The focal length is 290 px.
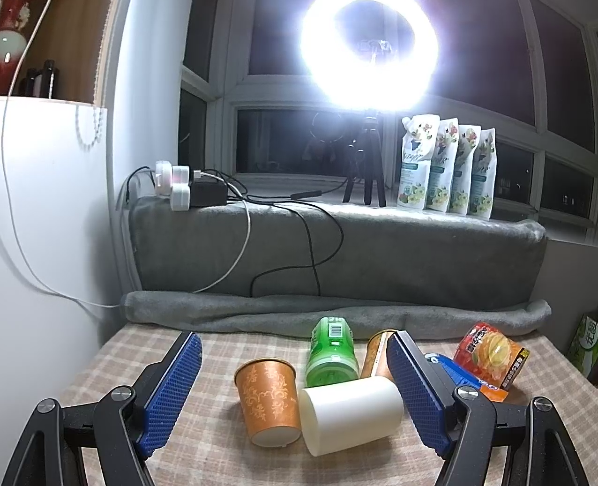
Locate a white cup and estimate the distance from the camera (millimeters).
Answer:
[352, 409], 232 millimeters

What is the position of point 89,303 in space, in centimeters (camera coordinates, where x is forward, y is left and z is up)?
(40.2, 36.8, -10.2)

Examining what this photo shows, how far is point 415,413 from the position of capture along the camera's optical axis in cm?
7.9

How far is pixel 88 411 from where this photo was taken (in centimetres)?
6.0

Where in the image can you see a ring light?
(368, 47)

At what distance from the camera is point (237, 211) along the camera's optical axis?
0.46 m

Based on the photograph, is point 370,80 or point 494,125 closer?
point 370,80

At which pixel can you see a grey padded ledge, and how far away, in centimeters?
(386,258), 46.5 centimeters

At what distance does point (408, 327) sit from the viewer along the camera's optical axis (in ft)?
1.46

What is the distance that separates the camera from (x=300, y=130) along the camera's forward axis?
1183 millimetres

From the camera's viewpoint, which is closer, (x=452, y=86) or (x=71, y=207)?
(x=71, y=207)

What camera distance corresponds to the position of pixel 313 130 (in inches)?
46.54

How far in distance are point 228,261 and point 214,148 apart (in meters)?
0.80

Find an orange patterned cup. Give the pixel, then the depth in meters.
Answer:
(268, 402), 0.250 meters

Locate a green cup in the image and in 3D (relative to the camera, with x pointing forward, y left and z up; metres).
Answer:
(332, 359), at (0.312, -0.038, -0.133)

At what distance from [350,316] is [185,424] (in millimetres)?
293

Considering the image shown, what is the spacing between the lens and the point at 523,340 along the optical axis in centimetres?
41.1

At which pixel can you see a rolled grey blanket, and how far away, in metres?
[379, 316], 0.446 metres

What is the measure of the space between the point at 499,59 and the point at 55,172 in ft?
5.81

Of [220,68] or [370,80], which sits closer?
[370,80]

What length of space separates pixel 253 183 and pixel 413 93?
83.2 centimetres

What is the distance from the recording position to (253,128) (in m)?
1.18

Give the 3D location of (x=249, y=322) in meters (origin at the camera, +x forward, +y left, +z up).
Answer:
(0.450, 0.080, -0.128)
